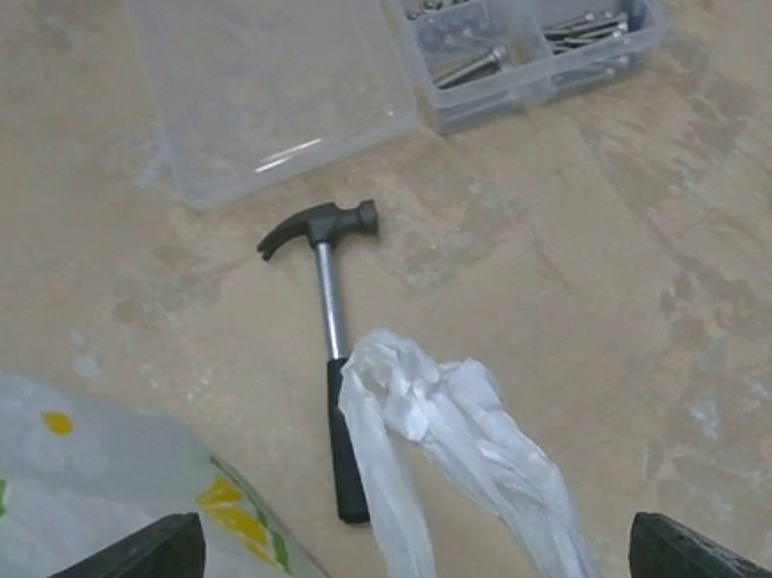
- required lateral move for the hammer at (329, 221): left
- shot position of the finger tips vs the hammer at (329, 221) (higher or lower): lower
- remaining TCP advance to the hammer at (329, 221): 26.2 cm
